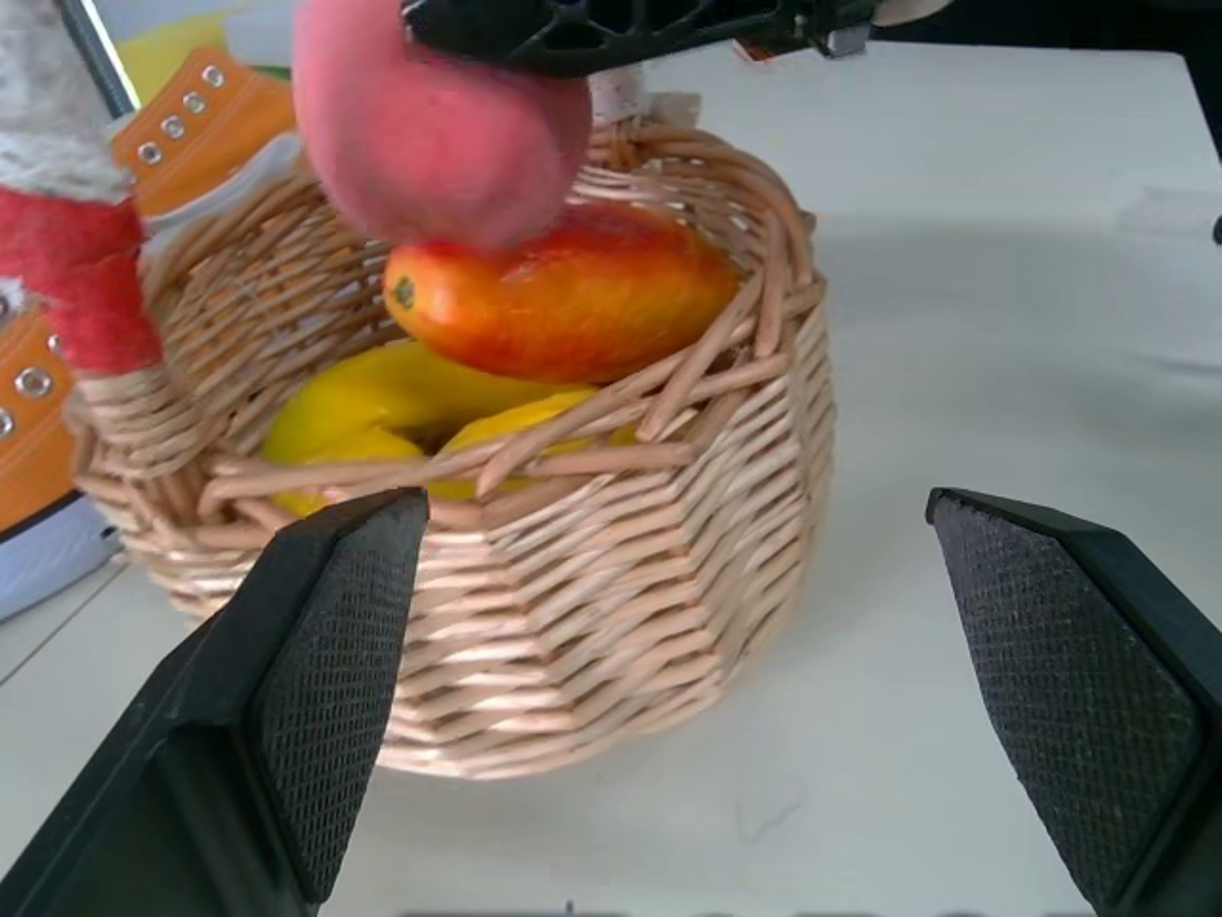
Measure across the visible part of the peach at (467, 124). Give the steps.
Actual size ≈ 6.0 cm
Opposite edges: (296, 118), (590, 130)
Size in the image = sqrt((590 - 296)^2 + (130 - 118)^2) = 294 px
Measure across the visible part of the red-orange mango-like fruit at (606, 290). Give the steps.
Actual size ≈ 9.2 cm
Opposite edges: (413, 336), (729, 261)
Size in the image = sqrt((729 - 413)^2 + (336 - 261)^2) = 325 px
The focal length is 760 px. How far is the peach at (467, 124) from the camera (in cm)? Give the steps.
Distance = focal length * actual size / size in the image = 760 * 6.0 / 294 = 15.5 cm
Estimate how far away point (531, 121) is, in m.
0.15
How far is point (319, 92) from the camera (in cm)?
14.3
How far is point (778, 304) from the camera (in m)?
0.16
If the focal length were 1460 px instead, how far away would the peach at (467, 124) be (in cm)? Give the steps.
Distance = focal length * actual size / size in the image = 1460 * 6.0 / 294 = 29.8 cm
